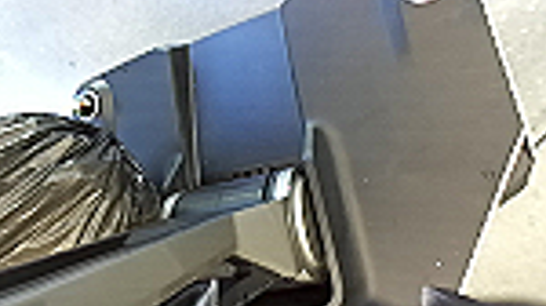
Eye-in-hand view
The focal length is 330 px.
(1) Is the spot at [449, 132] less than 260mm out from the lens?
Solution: No.
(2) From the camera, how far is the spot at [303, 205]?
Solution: 355mm.
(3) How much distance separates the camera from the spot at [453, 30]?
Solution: 360mm.
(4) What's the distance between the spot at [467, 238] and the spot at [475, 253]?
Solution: 16mm.
